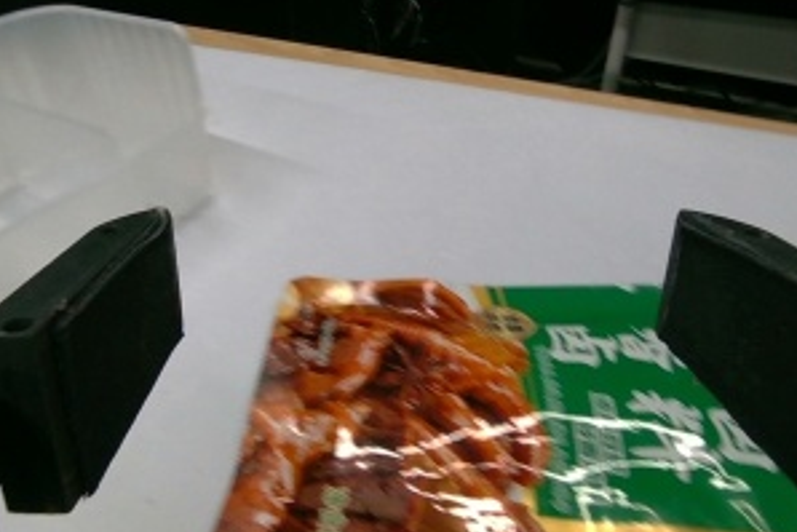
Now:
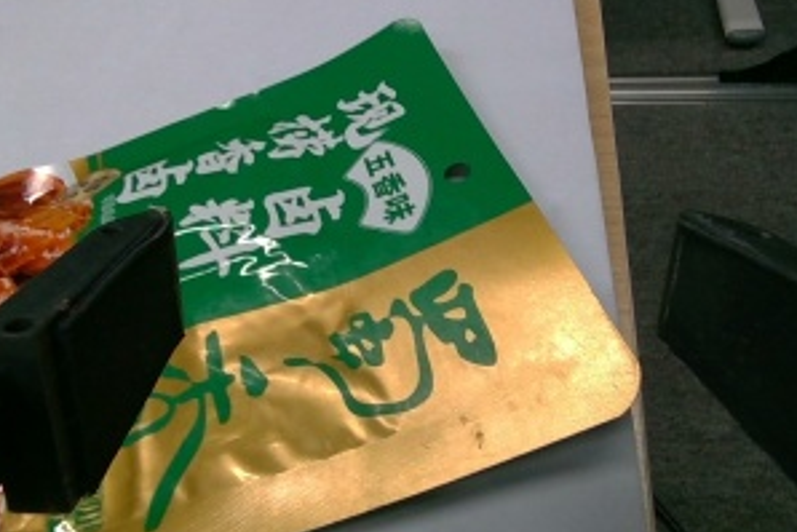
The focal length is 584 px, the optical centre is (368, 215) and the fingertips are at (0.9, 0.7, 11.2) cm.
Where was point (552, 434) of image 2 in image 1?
out of view
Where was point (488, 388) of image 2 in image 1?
out of view
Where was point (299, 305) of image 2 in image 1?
out of view
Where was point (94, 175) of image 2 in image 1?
[500, 310]
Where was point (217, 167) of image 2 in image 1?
[645, 356]
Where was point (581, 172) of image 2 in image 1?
out of view
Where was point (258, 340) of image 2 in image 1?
out of view
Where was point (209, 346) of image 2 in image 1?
out of view
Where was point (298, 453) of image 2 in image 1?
out of view
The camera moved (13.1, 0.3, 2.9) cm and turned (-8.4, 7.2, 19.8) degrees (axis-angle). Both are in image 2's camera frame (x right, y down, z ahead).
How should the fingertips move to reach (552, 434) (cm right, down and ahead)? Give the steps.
Same point in image 1: out of view, so can't triangulate
Estimated depth: about 12.0 cm
Right of the camera = (x - centre x) * depth / focal length = (552 - 368) * 12.0 / 584 = 3.8 cm
Down from the camera = (y - centre y) * depth / focal length = (434 - 215) * 12.0 / 584 = 4.5 cm
Offset = (right, down, depth) - fingertips = (3.8, 4.5, 12.0) - (0.9, 0.7, 11.2) = (2.9, 3.8, 0.8) cm
Would closing now pinch that exact spot? no
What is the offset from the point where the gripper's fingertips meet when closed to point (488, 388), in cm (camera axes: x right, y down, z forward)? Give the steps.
Same point in image 1: out of view, so can't triangulate
Estimated depth: about 12.9 cm
Right of the camera = (x - centre x) * depth / focal length = (488 - 368) * 12.9 / 584 = 2.7 cm
Down from the camera = (y - centre y) * depth / focal length = (388 - 215) * 12.9 / 584 = 3.8 cm
Offset = (right, down, depth) - fingertips = (2.7, 3.8, 12.9) - (0.9, 0.7, 11.2) = (1.8, 3.1, 1.7) cm
Would closing now pinch that exact spot? no
